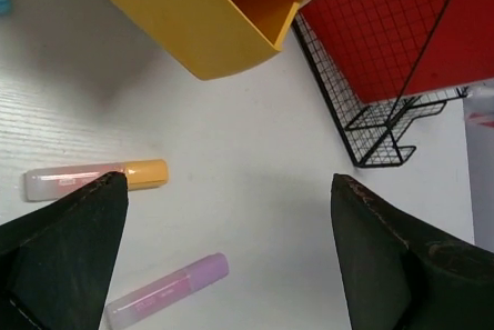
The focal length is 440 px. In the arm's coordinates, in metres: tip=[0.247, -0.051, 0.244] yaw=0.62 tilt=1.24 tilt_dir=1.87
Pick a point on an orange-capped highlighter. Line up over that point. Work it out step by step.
Orange-capped highlighter: pixel (44, 185)
Spot straight below the gripper: (22, 209)
Gap right in the picture: about 0.012 m
Gap up in the picture: about 0.018 m
Picture right, in the arm's axes = (cos(yaw), sin(yaw)) = (cos(0.62), sin(0.62)) = (0.814, 0.581)
Picture up, in the arm's axes = (-sin(yaw), cos(yaw)) = (-0.581, 0.814)
Move = gap right * picture right + gap up * picture up = 0.012 * (0.814, 0.581) + 0.018 * (-0.581, 0.814) = (-0.001, 0.022) m
Goal = tip + move = (0.247, -0.051) + (-0.001, 0.022) = (0.246, -0.029) m
Length of the move = sqrt((-0.001)^2 + 0.022^2) = 0.022 m
Lined up before moving (within 0.02 m)? 0.022 >= 0.02, so no
